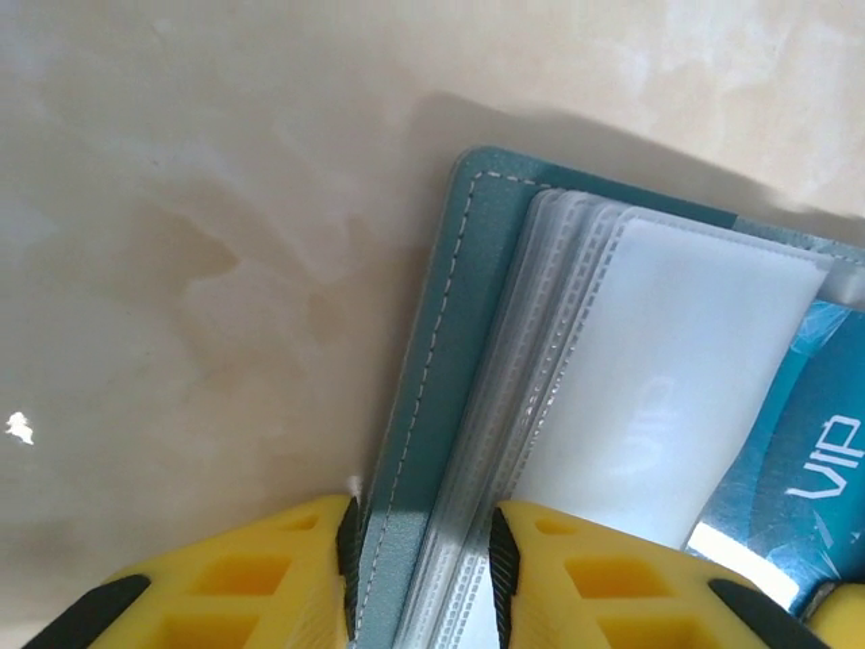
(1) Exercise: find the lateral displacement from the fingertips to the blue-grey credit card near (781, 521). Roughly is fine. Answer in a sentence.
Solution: The horizontal offset in the image from the tool tip to the blue-grey credit card is 3in right.
